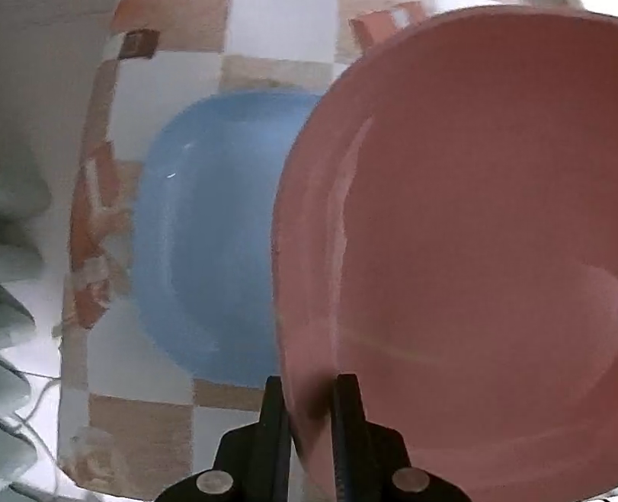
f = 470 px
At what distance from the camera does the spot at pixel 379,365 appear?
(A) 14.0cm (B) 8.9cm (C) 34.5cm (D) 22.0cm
A
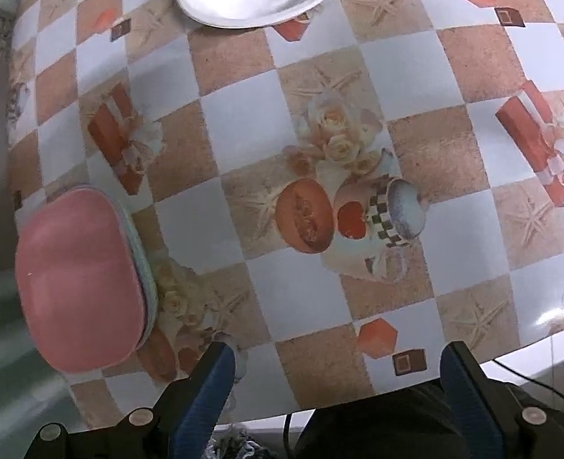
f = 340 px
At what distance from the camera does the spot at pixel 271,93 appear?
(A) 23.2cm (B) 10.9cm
A
